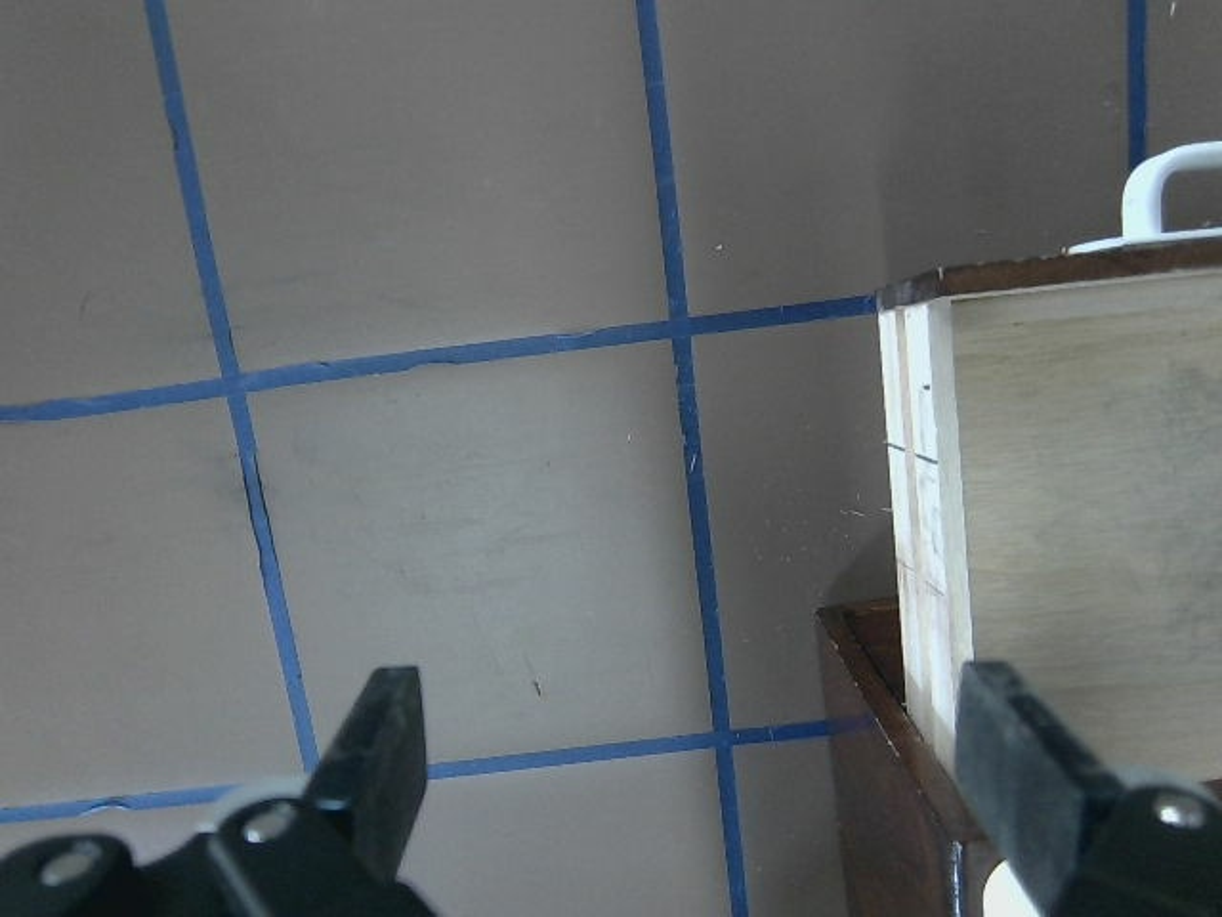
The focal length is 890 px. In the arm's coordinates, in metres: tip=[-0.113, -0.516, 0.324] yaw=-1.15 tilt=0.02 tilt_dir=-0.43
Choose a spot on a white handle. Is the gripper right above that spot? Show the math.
White handle: pixel (1142, 190)
Where the gripper would land: (651, 413)
Offset right in the image: about 0.174 m
Offset up in the image: about 0.097 m
Image right, in the arm's axes = (cos(yaw), sin(yaw)) = (cos(-1.15), sin(-1.15)) = (0.408, -0.913)
Image up, in the arm's axes = (-sin(yaw), cos(yaw)) = (0.913, 0.408)
Move = offset right * image right + offset up * image up = 0.174 * (0.408, -0.913) + 0.097 * (0.913, 0.408) = (0.160, -0.119) m
New position = tip + move = (-0.113, -0.516) + (0.160, -0.119) = (0.047, -0.635) m
Distance to move = sqrt(0.160^2 + (-0.119)^2) = 0.199 m
Lined up (within 0.02 m)? 0.199 >= 0.02, so no
